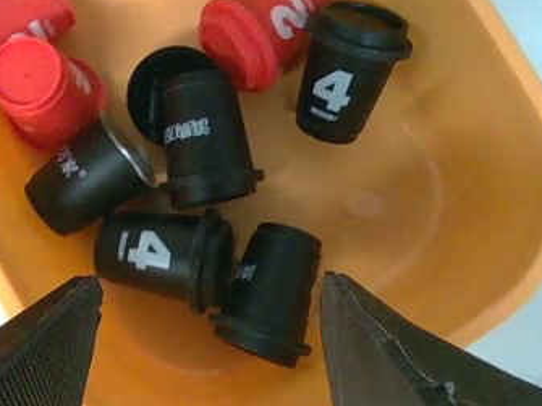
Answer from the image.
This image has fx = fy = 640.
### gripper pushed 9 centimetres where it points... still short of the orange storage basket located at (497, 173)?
no

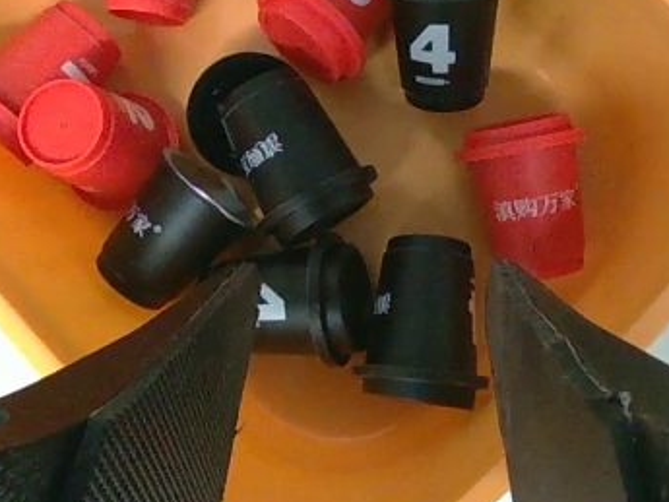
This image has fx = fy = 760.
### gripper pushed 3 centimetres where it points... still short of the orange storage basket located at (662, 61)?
yes

